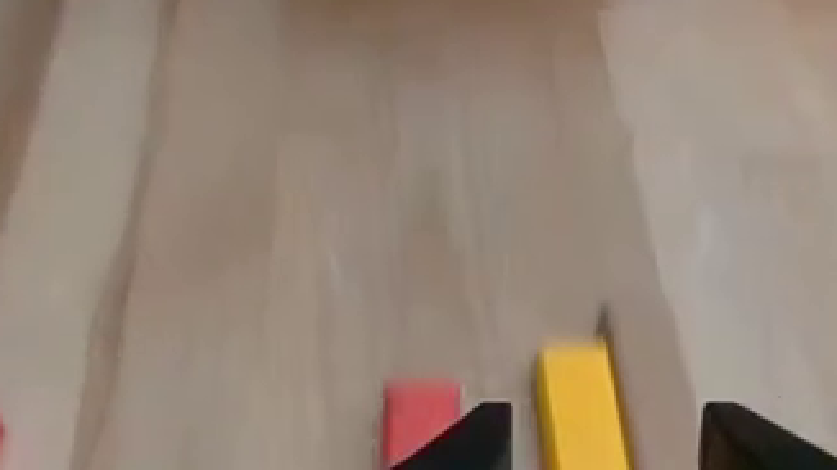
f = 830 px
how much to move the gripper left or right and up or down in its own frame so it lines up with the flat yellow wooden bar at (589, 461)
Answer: right by 0.005 m and down by 0.080 m
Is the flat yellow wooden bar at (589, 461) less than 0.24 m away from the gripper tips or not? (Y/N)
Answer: Y
